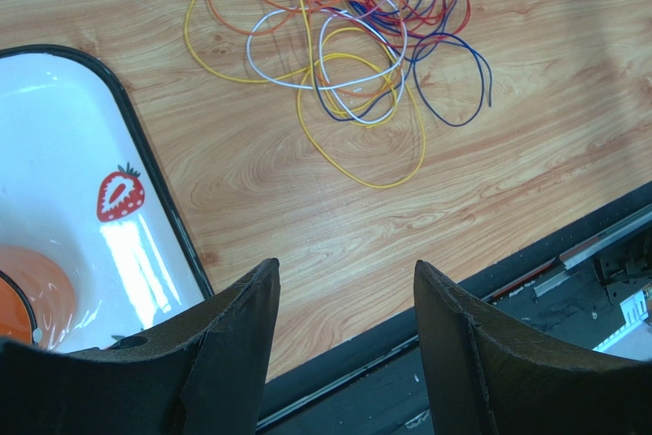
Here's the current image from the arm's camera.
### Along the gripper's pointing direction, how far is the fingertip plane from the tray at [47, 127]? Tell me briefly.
Along the tool axis, the tray at [47, 127] sits beyond the tool tip by 13.8 centimeters.

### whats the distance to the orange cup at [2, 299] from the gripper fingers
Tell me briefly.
Straight-line range from the fingertips to the orange cup at [2, 299]: 17.6 centimeters.

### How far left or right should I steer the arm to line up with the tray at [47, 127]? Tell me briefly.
Taken left-right from the claw, the tray at [47, 127] is located 20.8 centimeters to the left.

